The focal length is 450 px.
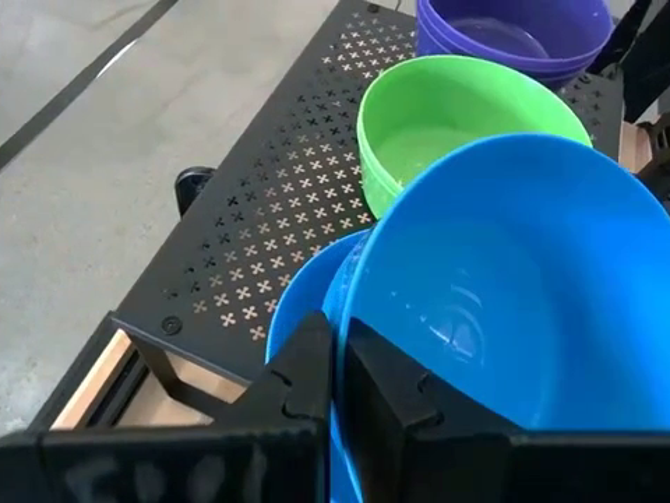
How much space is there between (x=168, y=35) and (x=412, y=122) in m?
1.98

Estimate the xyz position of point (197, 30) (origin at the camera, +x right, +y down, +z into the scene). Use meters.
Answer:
(-0.605, -0.971, 1.939)

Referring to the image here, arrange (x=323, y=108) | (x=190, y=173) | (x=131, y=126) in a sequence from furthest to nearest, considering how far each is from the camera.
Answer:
(x=131, y=126)
(x=190, y=173)
(x=323, y=108)

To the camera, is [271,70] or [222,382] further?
[271,70]

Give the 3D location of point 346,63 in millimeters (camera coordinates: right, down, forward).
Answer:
(8, -136, 329)

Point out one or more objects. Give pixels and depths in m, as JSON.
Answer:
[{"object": "blue mini bowl", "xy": [533, 292], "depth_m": 0.169}]

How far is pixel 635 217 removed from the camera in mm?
151

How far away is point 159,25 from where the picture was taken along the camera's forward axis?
6.312ft

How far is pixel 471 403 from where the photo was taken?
6.7 centimetres

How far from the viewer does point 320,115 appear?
0.984ft

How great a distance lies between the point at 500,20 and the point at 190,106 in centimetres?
156.4

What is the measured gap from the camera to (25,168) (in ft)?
4.77

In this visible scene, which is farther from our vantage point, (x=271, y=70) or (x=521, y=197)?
(x=271, y=70)

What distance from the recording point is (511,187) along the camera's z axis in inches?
5.80

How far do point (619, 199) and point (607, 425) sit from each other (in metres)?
0.07

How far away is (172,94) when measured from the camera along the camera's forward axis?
1.72m

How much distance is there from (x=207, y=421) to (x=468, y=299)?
249 mm

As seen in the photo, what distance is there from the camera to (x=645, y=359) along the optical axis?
6.20 inches
